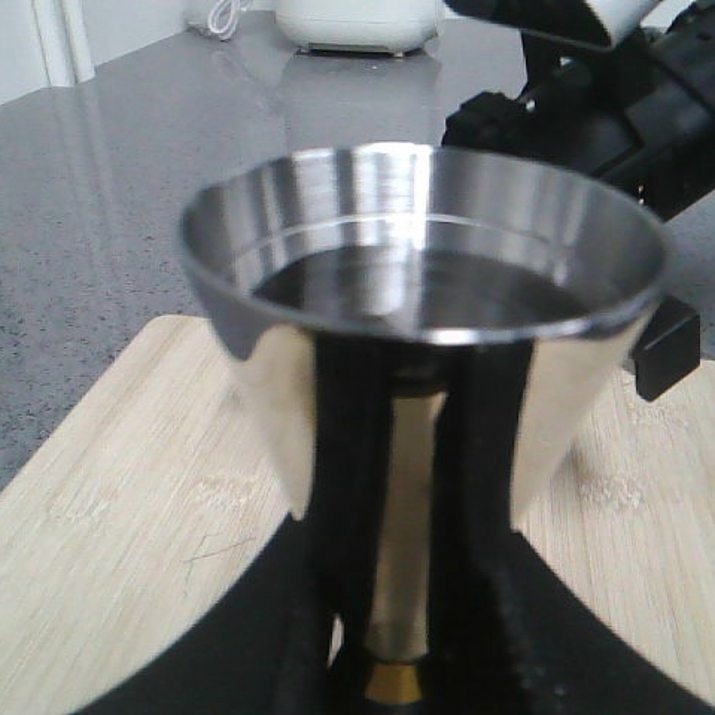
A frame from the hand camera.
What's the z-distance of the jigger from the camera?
9.7 cm
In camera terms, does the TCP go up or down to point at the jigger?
up
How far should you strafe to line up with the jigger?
0.4 cm to the right
